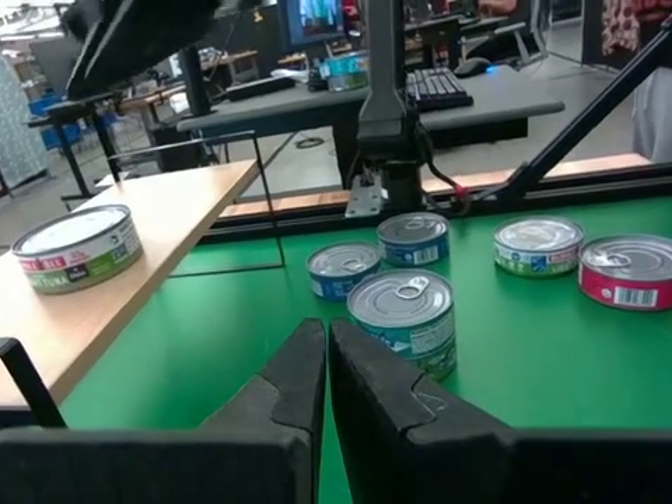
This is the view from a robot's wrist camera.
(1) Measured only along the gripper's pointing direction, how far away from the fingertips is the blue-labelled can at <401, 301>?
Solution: approximately 9.3 inches
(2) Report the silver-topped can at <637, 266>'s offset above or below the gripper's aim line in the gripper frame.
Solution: 3.4 inches down
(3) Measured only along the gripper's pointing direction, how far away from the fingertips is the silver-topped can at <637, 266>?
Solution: approximately 10.7 inches
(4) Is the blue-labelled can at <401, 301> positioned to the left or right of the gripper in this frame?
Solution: right
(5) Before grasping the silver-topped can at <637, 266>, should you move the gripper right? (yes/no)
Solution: yes
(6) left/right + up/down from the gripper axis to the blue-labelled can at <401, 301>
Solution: 3.3 inches right, then 4.1 inches down
